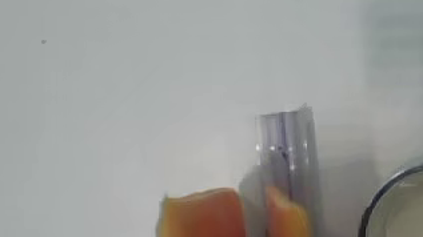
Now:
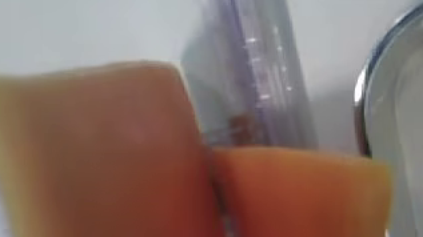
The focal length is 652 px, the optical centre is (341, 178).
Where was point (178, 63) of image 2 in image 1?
[237, 189]
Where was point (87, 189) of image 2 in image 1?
out of view
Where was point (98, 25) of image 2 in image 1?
[183, 157]
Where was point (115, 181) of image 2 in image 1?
out of view
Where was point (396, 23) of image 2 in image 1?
[393, 177]
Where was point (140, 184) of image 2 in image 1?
out of view
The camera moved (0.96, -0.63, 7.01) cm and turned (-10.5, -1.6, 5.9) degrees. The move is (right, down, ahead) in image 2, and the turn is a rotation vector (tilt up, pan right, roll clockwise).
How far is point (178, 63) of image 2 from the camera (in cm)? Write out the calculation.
Match in image 1: (237, 189)
Lens distortion: small
With the camera's turn undone = (237, 189) rotated by (10.5, 1.6, -5.9) degrees = (250, 79)
Shift in x = 250 − 178 = 72 px
Pixels from centre = 250 − 341 = -91 px
Depth = (focal length × move right − pixels from centre × move ahead) ÷ shift = (652 × 0.96 − (-91) × 7.01) ÷ 72 = (625.92 − (-637.91)) ÷ 72 = 1263.83 ÷ 72 = 17.6 cm
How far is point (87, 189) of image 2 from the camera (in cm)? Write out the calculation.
Match in image 1: out of view, so can't triangulate
Depth by eye ≈ 10.9 cm
